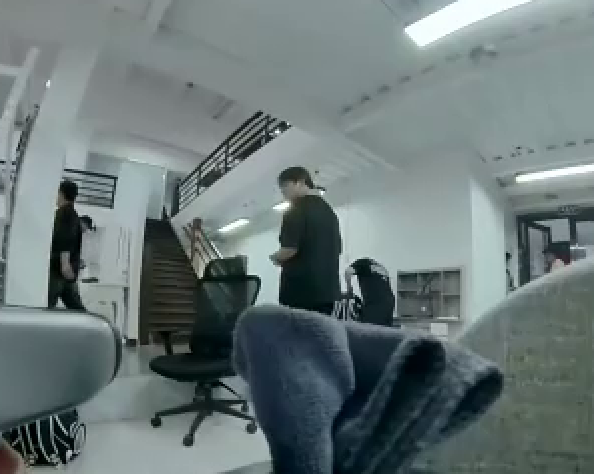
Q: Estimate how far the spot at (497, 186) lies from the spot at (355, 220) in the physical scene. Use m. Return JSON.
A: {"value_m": 2.09}
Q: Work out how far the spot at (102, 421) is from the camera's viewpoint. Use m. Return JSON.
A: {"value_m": 1.47}
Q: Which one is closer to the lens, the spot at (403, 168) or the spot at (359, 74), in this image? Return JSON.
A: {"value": "spot at (359, 74)"}
